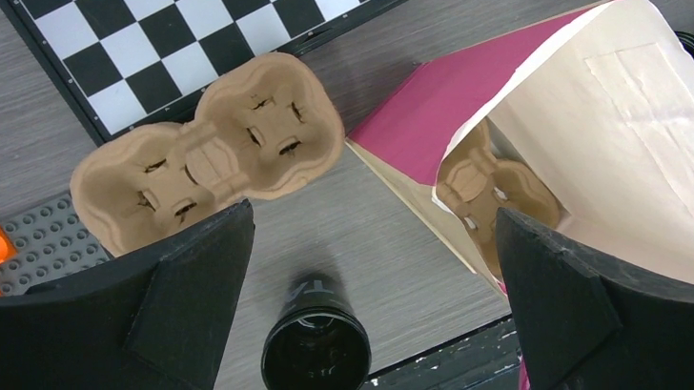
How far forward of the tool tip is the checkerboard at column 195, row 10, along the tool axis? Counting only the direction the gripper points, the checkerboard at column 195, row 10 is ahead of the jaw tips by 24.7 centimeters.
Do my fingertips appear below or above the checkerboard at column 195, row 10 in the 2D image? In the 2D image, the fingertips are below the checkerboard at column 195, row 10.
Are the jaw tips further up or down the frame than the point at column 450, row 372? In the frame, the jaw tips appear further up.
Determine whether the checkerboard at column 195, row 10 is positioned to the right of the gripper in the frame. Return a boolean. False
